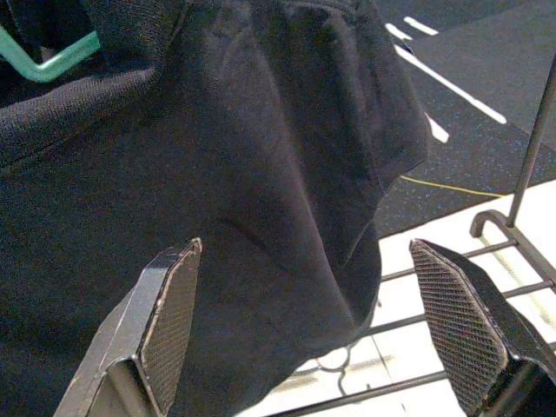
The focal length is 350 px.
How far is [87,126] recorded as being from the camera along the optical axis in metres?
0.122

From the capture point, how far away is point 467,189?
94.7cm

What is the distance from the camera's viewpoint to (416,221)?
0.916 m

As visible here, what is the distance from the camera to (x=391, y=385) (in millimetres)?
700

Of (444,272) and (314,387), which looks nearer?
(444,272)

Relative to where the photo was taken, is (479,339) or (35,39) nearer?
(479,339)

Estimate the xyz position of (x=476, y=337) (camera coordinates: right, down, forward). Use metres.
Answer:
(0.042, 0.029, 0.075)

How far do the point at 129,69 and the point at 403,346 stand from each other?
0.807 metres

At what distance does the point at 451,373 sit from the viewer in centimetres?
8.6

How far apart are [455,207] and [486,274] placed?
0.933 meters

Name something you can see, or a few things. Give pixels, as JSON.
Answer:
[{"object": "teal hanger", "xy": [52, 61]}, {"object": "cloth", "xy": [261, 174]}]

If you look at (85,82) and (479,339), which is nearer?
(479,339)

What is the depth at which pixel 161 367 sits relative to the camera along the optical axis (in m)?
0.075

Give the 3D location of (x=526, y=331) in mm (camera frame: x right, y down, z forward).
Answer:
(49, 25, 69)

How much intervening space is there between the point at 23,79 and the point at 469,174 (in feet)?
3.473

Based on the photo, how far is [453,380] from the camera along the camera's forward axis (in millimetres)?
85

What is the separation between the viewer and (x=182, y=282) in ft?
0.297

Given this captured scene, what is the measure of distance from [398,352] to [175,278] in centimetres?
79.6
